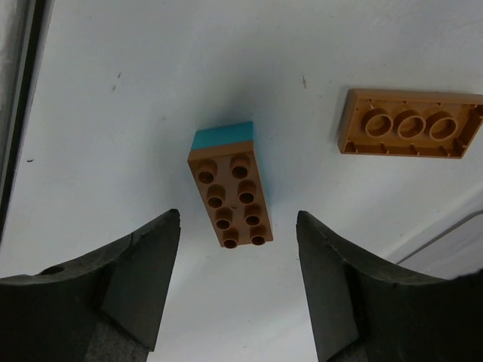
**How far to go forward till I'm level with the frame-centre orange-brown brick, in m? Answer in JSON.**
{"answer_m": 0.008}

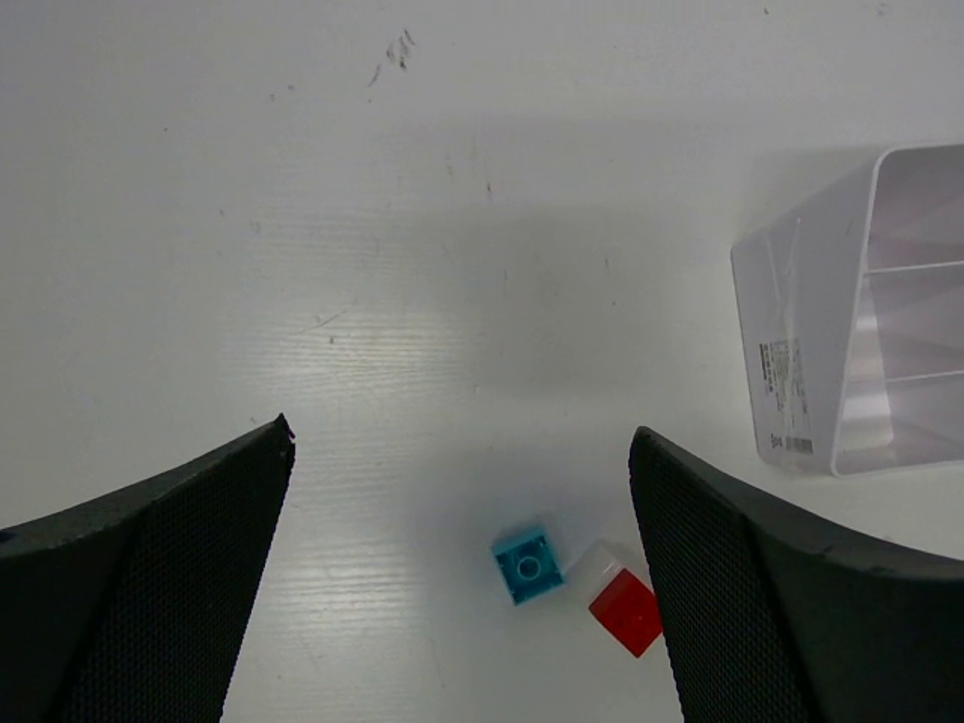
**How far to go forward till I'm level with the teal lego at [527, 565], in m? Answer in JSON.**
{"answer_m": 0.046}

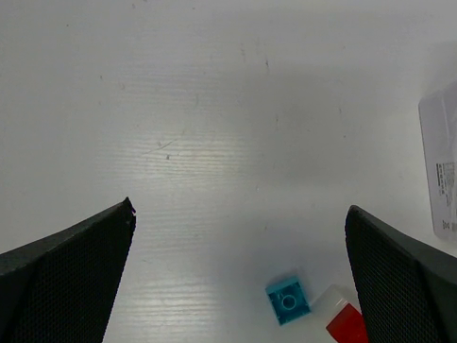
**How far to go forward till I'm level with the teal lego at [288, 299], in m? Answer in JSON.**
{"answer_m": 0.041}

